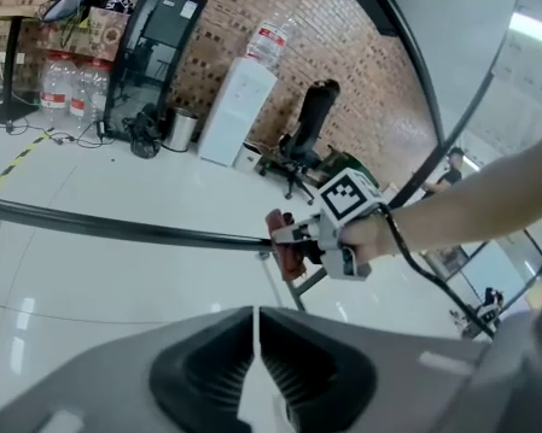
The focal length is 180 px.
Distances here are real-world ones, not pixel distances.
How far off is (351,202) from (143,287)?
59.5 cm

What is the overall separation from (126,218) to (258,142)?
1389mm

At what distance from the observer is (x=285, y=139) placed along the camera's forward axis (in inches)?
58.17

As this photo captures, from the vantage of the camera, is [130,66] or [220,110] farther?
[220,110]

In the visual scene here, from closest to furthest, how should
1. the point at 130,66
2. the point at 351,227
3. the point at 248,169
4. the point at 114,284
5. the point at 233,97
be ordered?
the point at 351,227, the point at 114,284, the point at 130,66, the point at 233,97, the point at 248,169

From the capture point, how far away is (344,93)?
163.8cm

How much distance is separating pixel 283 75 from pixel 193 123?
0.863 meters

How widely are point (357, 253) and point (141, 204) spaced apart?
811 mm

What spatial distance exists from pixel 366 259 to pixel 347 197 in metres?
0.103

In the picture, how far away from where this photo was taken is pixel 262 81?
40.64 inches

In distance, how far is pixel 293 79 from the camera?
1.378m

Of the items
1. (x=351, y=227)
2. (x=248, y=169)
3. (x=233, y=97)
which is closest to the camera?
(x=351, y=227)

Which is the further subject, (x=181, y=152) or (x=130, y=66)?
(x=181, y=152)

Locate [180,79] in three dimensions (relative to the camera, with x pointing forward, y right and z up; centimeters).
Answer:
(106.3, -64.0, 103.5)

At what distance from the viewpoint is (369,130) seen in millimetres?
2105

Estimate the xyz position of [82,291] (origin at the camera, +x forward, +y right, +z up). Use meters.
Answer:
(0.327, -0.515, -0.211)

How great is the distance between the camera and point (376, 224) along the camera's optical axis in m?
0.246

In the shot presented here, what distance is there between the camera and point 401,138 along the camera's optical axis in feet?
7.917

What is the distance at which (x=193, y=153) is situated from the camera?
4.113ft

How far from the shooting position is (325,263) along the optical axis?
28.7cm

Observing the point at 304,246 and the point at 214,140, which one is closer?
the point at 304,246

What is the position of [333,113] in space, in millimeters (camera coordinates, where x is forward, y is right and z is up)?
(1765, 679, 1075)

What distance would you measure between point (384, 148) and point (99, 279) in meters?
3.223
